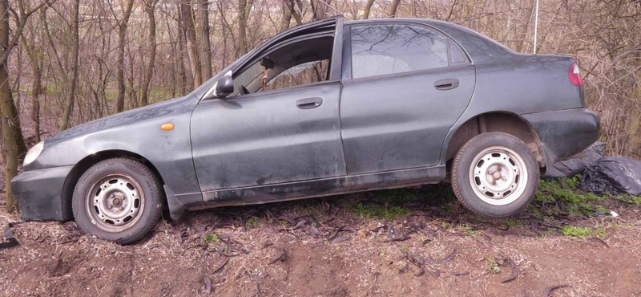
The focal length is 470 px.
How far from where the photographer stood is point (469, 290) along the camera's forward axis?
3457 millimetres

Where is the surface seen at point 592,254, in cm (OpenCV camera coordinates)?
(222, 86, 383)

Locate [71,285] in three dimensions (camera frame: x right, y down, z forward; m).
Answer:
(-1.87, 1.03, 3.54)

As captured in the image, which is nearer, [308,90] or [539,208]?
[308,90]

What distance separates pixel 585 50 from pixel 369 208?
5.55 metres

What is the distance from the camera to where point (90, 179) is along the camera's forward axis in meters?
4.08

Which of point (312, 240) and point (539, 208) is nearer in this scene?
point (312, 240)

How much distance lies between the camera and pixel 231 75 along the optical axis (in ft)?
13.5

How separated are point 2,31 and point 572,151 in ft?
18.2

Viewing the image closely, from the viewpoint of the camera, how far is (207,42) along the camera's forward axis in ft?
23.9

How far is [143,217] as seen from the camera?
411cm

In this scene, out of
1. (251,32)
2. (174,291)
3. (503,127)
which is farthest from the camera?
(251,32)

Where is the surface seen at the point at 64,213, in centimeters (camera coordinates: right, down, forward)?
(-228, 57, 420)

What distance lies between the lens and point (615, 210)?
16.4 feet

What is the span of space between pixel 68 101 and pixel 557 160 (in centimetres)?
548

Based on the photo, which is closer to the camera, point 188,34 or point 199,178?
point 199,178

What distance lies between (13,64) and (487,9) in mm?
7698

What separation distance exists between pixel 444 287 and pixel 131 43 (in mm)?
6875

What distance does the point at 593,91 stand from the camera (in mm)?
7609

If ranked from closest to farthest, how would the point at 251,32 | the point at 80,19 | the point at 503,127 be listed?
the point at 503,127, the point at 80,19, the point at 251,32

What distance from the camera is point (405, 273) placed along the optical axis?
11.8ft

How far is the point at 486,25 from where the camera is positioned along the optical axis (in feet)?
26.9

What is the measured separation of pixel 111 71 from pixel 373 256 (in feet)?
19.5
